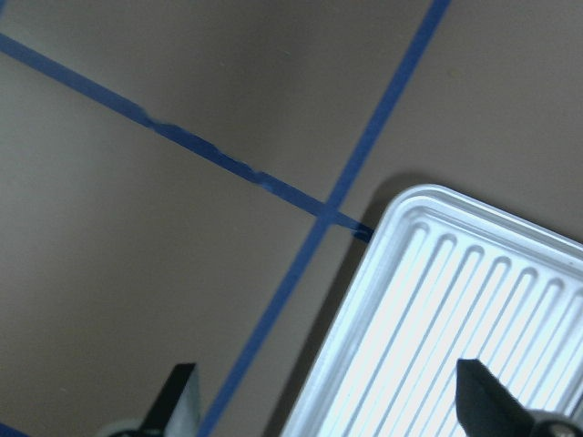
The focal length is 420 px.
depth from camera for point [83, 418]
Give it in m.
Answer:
0.295 m
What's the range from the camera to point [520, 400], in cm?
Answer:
29.6 cm
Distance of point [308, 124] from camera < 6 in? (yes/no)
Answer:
no
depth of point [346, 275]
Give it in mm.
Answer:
283 mm
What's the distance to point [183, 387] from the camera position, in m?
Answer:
0.127 m
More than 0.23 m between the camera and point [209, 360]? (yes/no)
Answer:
yes
